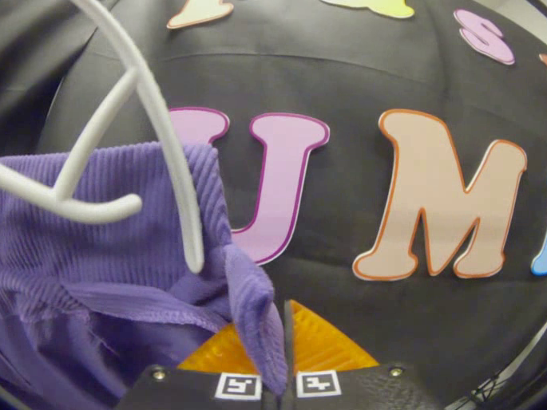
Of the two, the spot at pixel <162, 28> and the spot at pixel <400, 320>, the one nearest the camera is the spot at pixel <400, 320>.
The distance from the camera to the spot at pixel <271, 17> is 0.386 m.
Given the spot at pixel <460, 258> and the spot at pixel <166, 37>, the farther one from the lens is the spot at pixel <166, 37>.
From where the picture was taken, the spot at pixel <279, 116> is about 0.377 m away.
